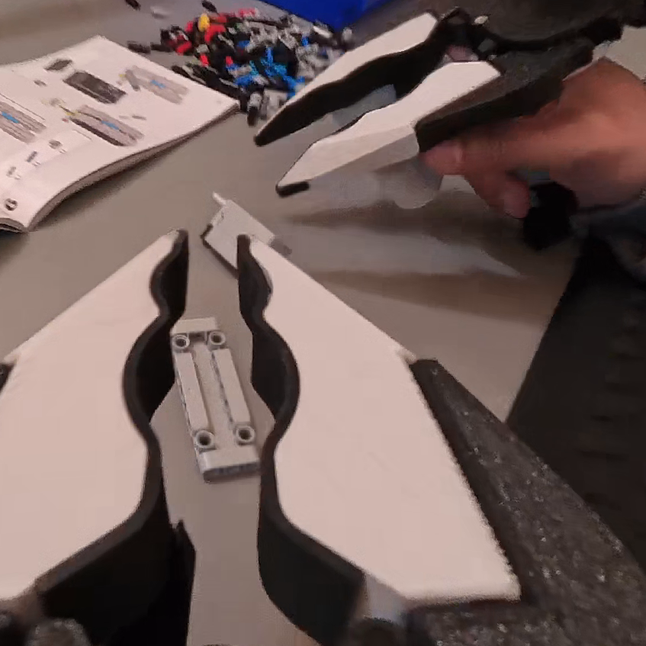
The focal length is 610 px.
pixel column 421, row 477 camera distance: 0.08 m
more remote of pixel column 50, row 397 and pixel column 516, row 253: Pixel column 516, row 253
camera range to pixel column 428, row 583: 0.07 m
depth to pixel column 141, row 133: 0.35 m
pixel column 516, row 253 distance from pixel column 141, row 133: 0.23 m
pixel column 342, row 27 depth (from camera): 0.53 m
